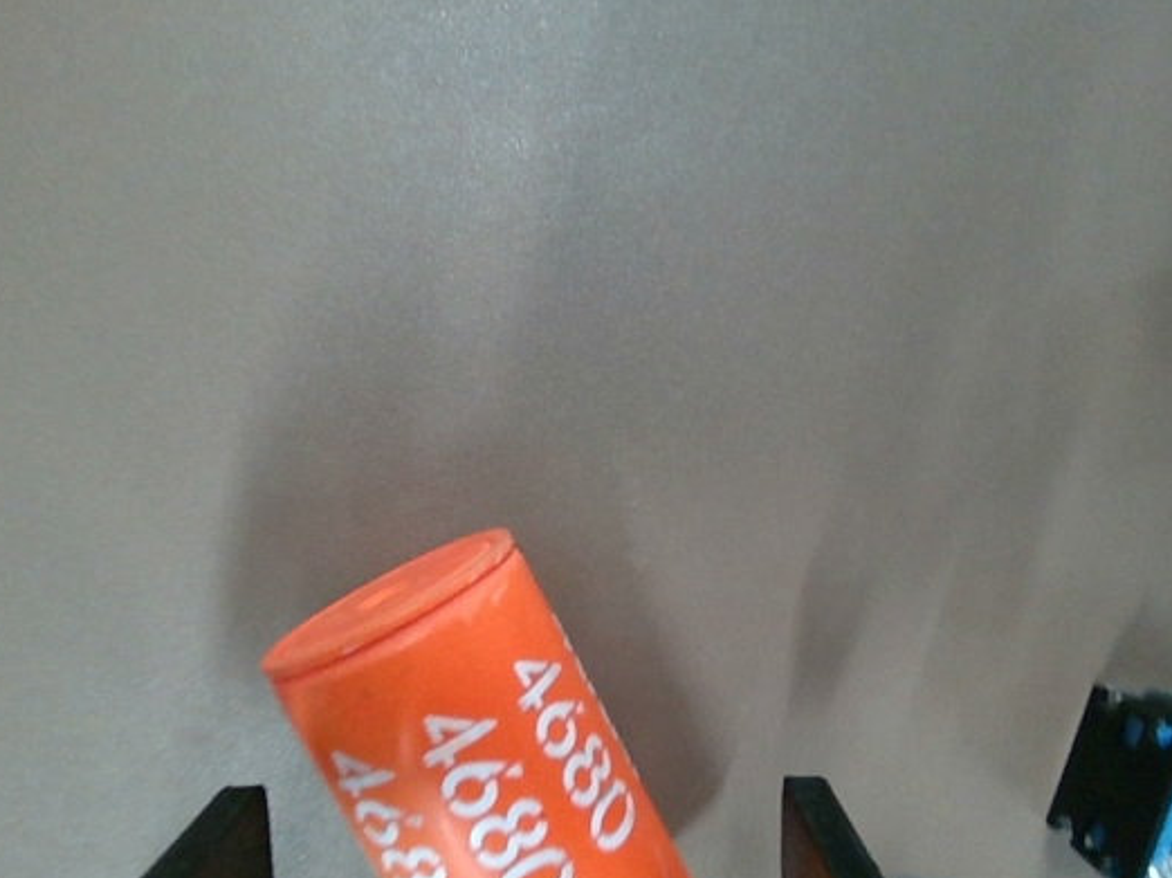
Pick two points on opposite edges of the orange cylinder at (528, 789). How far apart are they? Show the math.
True size ≈ 4.2 cm
Endpoints: (378, 871), (619, 741)
Apparent size = sqrt((619 - 378)^2 + (871 - 741)^2) = 274 px
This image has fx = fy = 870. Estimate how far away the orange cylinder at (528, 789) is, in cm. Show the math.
Distance = focal length * true size / apparent size = 870 * 4.2 / 274 = 13.3 cm
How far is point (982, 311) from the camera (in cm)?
17.0
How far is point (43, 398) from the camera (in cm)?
16.1
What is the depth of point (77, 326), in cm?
16.0
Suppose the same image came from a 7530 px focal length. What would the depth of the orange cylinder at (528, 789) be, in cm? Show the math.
Distance = focal length * true size / apparent size = 7530 * 4.2 / 274 = 115.4 cm
